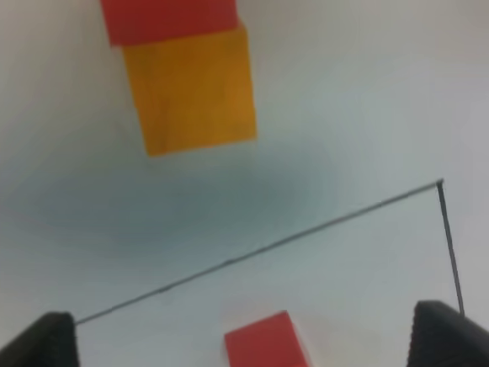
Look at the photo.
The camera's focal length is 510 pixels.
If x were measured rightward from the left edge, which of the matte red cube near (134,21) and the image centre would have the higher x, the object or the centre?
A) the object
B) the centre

B

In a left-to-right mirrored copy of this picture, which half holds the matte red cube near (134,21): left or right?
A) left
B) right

B

